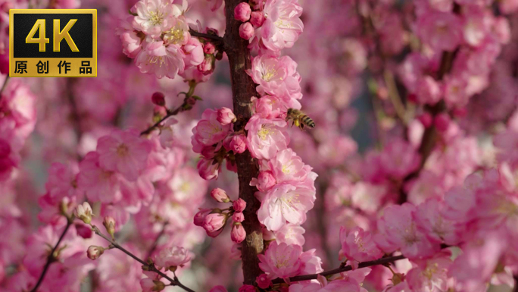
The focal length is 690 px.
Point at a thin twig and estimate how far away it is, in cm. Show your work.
Pixel: (341, 270)
Edge pixels: (272, 282), (404, 256)
Apparent span = √((404 − 272)² + (282 − 256)²) = 135 px
Physical span ≈ 5.3 cm
Distance = focal length × physical span / apparent span = 690 × 5.3 / 135 = 27.1 cm
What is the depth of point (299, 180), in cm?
27.8
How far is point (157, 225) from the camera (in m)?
0.42
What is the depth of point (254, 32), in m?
0.28
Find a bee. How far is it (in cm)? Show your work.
Pixel: (299, 118)
Edge pixels: (286, 112), (314, 126)
Apparent span = √((314 − 286)² + (126 − 112)²) = 31 px
Physical span ≈ 1.3 cm
Distance = focal length × physical span / apparent span = 690 × 1.3 / 31 = 28.9 cm
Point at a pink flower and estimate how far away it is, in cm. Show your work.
Pixel: (403, 233)
Edge pixels: (383, 215), (429, 255)
Apparent span = √((429 − 383)² + (255 − 215)²) = 61 px
Physical span ≈ 2.5 cm
Distance = focal length × physical span / apparent span = 690 × 2.5 / 61 = 28.3 cm
